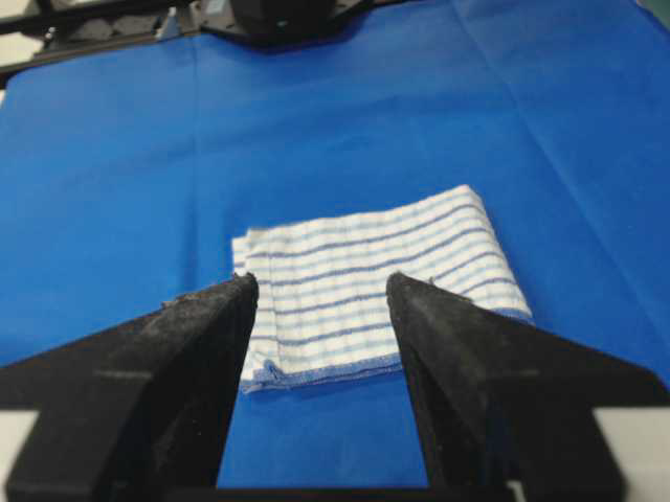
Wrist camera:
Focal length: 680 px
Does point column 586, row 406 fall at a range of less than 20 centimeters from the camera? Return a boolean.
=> true
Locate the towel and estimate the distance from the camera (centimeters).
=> column 378, row 282, 44 centimeters
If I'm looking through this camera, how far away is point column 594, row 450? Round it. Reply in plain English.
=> Point column 594, row 450 sits about 8 centimeters away.
